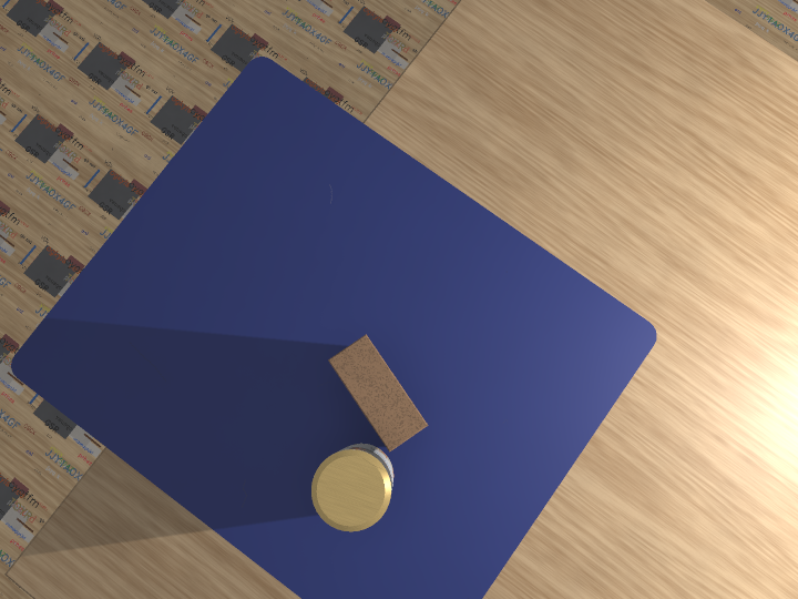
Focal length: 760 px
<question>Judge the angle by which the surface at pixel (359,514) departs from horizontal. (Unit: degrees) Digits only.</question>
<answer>0</answer>
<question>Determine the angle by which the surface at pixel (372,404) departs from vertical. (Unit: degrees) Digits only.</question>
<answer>90</answer>
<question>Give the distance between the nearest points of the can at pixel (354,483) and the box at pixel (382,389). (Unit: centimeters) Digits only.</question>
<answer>0.8</answer>
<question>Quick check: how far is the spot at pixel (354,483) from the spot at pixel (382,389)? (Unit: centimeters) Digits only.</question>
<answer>6.9</answer>
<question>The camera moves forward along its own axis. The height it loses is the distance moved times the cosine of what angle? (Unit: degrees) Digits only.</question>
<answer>9</answer>
